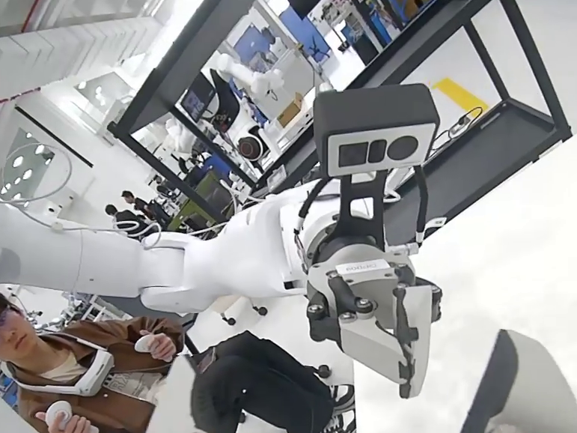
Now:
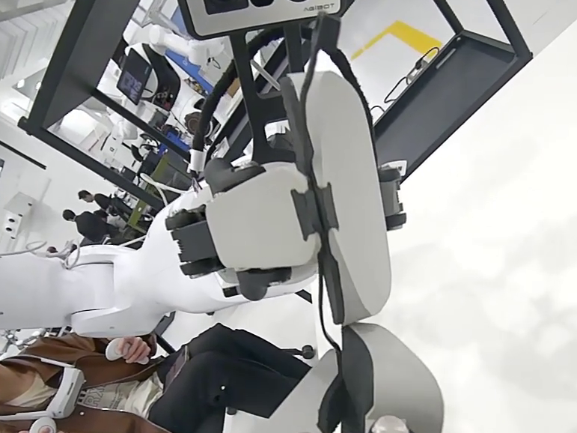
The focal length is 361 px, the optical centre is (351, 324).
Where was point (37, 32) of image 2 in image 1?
[105, 40]
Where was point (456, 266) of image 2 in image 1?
[488, 300]
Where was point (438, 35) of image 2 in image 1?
[483, 98]
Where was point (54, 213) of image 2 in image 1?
[92, 208]
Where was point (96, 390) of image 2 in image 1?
[122, 376]
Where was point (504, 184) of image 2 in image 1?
[536, 238]
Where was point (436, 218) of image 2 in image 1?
[474, 258]
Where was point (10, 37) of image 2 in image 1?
[79, 41]
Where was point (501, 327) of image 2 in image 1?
hidden
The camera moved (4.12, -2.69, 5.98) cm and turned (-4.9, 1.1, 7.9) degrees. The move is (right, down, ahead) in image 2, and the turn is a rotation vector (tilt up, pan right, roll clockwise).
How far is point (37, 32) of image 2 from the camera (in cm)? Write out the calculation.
Same point in image 1: (105, 40)
Lens distortion: too large to triangulate
Estimated depth ~ 354.6 cm
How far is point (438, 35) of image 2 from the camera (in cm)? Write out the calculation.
Same point in image 1: (483, 98)
Lens distortion: too large to triangulate
Estimated depth ~ 174.4 cm
